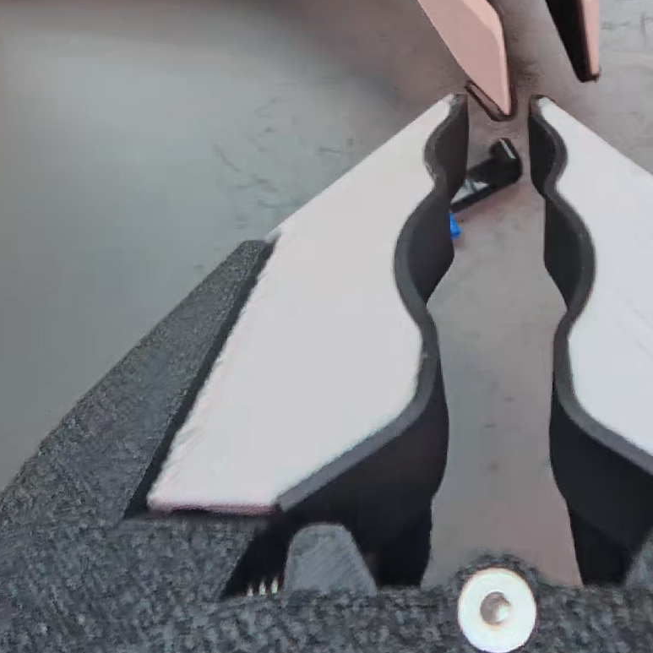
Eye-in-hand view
the spot at (x=643, y=373) distance from lens (m): 0.072
the spot at (x=372, y=545) distance from lens (m): 0.081
the spot at (x=415, y=386) distance from lens (m): 0.077
